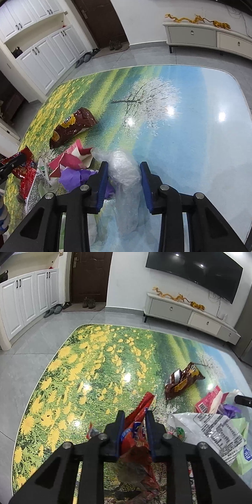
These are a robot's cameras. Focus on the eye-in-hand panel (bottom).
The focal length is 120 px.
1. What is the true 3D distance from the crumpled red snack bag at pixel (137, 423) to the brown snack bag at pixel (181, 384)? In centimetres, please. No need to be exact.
about 12 centimetres
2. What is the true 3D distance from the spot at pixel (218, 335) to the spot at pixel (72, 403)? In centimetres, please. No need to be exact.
about 222 centimetres
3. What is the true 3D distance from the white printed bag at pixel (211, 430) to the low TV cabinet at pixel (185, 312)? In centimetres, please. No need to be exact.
about 173 centimetres
